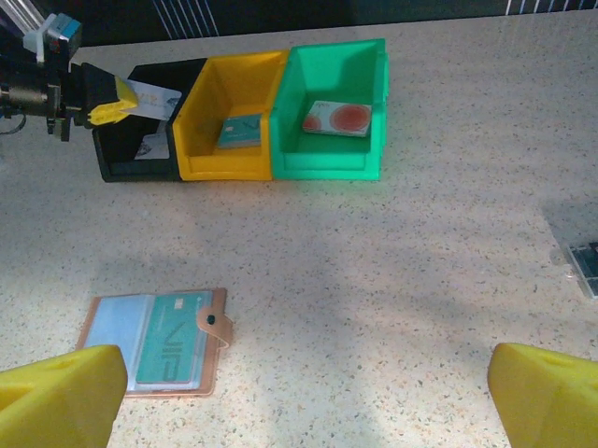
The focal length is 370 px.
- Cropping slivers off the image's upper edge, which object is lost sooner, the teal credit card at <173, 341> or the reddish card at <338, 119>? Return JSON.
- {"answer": "the reddish card"}
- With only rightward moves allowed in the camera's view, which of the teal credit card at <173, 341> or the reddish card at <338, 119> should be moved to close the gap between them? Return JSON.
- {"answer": "the teal credit card"}
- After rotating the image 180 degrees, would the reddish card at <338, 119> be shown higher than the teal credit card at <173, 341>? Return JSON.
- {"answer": "no"}
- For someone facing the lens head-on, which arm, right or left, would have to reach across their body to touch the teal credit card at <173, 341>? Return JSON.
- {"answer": "left"}
